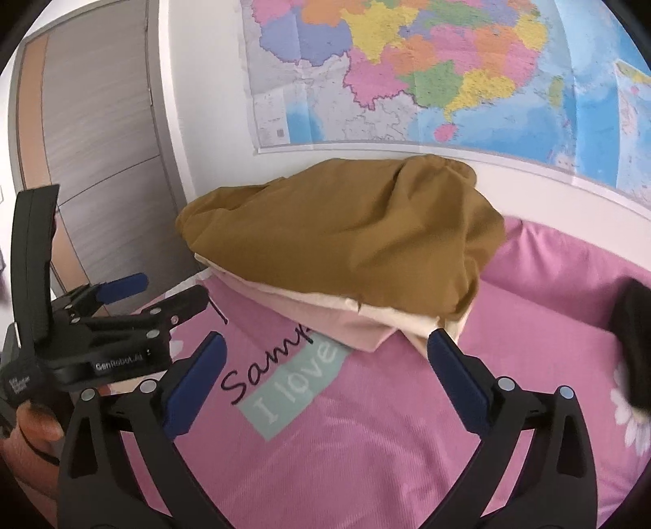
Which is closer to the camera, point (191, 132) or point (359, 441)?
point (359, 441)

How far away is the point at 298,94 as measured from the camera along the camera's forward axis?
453 mm

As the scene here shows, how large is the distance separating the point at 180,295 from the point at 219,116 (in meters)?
0.81

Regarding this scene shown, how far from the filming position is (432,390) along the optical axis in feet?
0.61

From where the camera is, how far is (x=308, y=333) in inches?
10.39

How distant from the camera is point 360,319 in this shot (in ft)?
0.76

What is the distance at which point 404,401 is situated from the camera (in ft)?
0.60

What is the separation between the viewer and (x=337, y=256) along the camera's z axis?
0.621ft

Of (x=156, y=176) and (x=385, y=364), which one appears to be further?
(x=156, y=176)

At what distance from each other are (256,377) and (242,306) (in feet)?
0.38

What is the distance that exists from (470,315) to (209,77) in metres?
1.00

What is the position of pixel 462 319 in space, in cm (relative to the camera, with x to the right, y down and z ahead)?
(12.3, 4.8, 19.7)

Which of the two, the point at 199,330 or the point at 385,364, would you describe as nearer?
the point at 385,364

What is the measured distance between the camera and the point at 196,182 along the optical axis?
110.2 cm

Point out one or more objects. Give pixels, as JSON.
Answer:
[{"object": "dark garment", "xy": [634, 337]}, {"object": "grey wooden door", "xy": [94, 142]}]

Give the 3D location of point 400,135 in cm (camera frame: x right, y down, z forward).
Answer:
(12.5, -21.0, 35.8)

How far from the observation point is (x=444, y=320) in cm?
19.8

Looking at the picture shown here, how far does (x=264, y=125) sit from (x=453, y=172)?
20.52 inches
